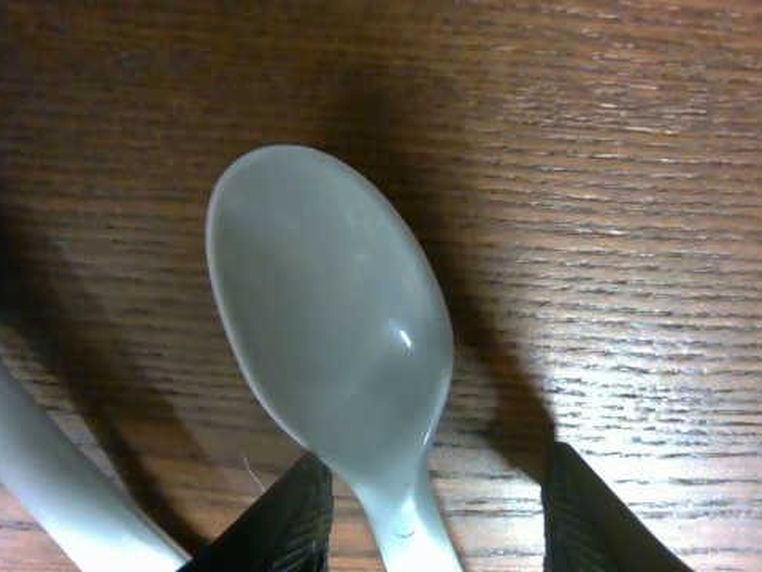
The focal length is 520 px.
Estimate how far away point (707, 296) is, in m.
0.089
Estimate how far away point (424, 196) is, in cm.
8.2
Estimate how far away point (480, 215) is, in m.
0.083
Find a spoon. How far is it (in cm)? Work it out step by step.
Pixel: (329, 302)
Edges: (259, 399), (450, 323)
Size in the image = √((450 - 259)² + (399 - 323)²) = 206 px
Actual size ≈ 3.6 cm
Depth = focal length · actual size / size in the image = 520 · 3.6 / 206 = 9.1 cm
